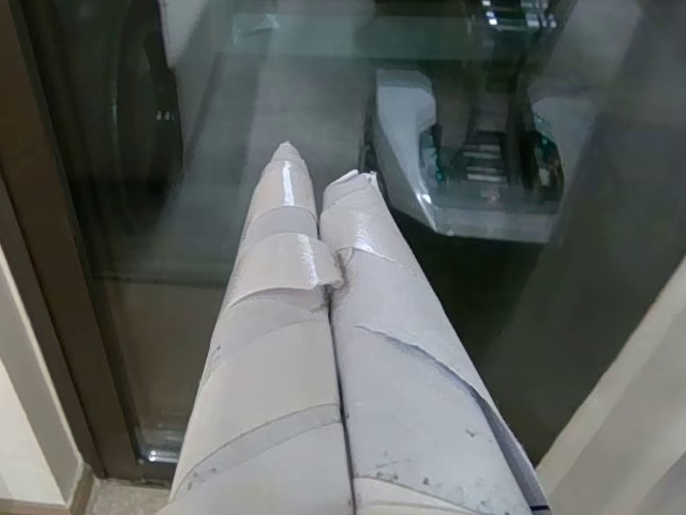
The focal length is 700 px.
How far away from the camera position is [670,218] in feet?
2.91

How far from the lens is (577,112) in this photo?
0.78 m

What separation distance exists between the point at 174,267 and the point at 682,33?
657mm

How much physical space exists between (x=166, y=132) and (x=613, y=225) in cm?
55.8

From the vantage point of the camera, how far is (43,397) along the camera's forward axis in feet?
3.48

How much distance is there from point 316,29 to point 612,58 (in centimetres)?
30.4

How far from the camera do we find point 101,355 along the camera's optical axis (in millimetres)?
1047

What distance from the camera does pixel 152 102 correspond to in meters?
0.76

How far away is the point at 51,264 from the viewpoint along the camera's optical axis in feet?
2.97

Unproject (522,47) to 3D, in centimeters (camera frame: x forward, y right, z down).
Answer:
(72.9, 18.0, -21.3)

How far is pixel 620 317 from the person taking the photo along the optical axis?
101.8 centimetres

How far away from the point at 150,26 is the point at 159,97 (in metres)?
0.09

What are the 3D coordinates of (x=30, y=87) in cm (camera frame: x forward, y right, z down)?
(71.3, -33.9, -18.4)

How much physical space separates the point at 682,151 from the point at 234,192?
51.5cm

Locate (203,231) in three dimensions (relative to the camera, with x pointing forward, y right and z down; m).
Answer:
(0.899, -0.186, -0.033)

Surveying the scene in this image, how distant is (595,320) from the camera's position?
1028 mm

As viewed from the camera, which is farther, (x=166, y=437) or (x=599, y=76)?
(x=166, y=437)

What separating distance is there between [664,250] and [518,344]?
0.812 feet

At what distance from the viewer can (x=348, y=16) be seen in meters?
0.70

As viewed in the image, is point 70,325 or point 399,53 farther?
point 70,325

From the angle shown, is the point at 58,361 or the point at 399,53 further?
the point at 58,361
